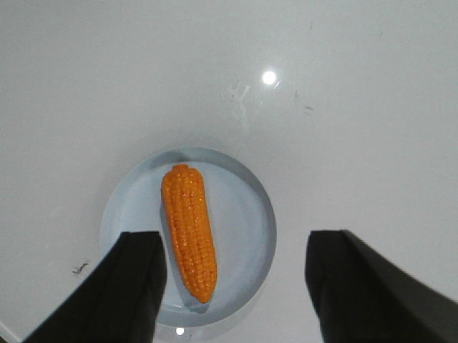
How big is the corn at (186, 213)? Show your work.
Actual size ~ 13.5 cm
Edges: (179, 165), (201, 301)
Size in the image = sqrt((201 - 179)**2 + (301 - 165)**2) = 138 px
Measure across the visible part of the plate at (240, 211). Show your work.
Actual size ~ 18.6 cm
Edges: (139, 164), (247, 301)
Size in the image = sqrt((247 - 139)**2 + (301 - 164)**2) = 174 px
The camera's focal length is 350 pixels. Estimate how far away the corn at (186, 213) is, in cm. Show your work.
Depth = focal length * actual size / size in the image = 350 * 13.5 / 138 = 34.2 cm
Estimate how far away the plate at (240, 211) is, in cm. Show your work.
Depth = focal length * actual size / size in the image = 350 * 18.6 / 174 = 37.4 cm
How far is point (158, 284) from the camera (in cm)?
10.4
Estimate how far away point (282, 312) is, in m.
0.363
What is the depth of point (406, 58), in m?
0.432
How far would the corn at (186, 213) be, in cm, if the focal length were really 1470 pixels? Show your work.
Depth = focal length * actual size / size in the image = 1470 * 13.5 / 138 = 143.8 cm
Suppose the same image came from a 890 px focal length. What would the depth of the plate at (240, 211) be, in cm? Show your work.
Depth = focal length * actual size / size in the image = 890 * 18.6 / 174 = 95.1 cm
